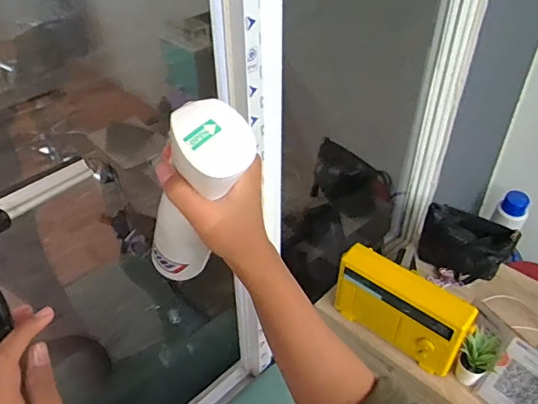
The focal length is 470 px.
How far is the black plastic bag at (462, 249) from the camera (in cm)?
136.1
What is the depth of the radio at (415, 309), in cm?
98.2
